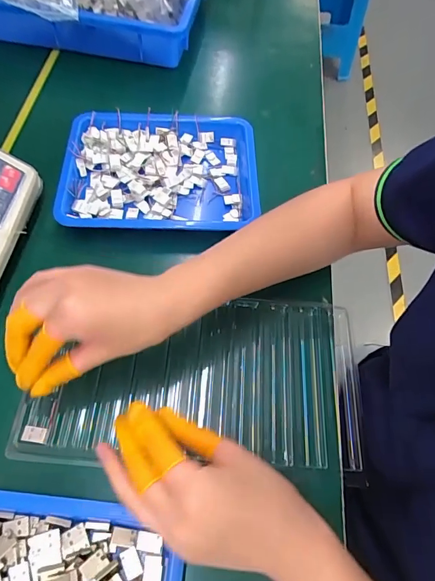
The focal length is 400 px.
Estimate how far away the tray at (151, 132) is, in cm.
45.9
